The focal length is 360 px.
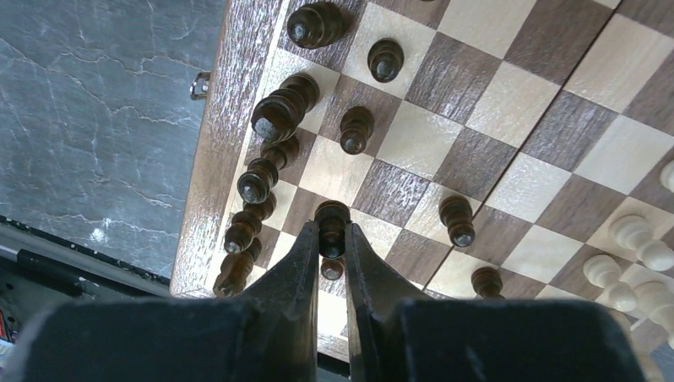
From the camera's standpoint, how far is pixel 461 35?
146mm

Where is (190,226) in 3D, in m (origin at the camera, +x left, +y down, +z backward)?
(0.084, 0.020, -0.210)

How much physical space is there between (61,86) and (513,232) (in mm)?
259

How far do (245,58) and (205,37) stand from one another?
0.04 meters

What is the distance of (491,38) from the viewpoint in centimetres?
14.5

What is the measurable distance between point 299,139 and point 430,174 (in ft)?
0.21

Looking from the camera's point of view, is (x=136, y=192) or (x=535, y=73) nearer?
(x=535, y=73)

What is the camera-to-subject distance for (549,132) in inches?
6.28

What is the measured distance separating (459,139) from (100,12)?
188 millimetres

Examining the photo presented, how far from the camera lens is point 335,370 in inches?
11.69

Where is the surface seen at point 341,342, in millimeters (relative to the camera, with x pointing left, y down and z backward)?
(-3, 100, -240)

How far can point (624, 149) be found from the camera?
0.523 ft

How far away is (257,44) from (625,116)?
0.16 meters

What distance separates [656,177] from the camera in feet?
0.54

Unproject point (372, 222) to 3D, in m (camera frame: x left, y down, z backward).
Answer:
(-0.019, 0.017, -0.193)

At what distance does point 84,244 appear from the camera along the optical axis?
0.852 ft

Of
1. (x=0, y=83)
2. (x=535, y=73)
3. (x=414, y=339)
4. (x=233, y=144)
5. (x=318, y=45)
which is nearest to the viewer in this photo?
(x=414, y=339)

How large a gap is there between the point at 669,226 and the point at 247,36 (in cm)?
21.8

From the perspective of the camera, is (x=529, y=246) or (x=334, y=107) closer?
(x=334, y=107)

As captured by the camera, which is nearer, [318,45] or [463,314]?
[463,314]

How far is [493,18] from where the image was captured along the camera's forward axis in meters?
0.14

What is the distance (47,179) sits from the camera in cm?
23.6

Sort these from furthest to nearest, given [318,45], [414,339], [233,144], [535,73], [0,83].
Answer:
[0,83] > [233,144] > [535,73] > [318,45] > [414,339]
